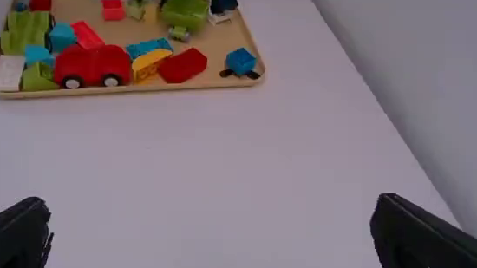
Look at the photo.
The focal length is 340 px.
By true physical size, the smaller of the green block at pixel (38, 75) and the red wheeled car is the green block.
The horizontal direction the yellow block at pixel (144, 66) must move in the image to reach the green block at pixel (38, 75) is left.
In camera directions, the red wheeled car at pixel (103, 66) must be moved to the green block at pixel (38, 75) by 7.4 centimeters left, 1.2 centimeters down and 2.3 centimeters back.
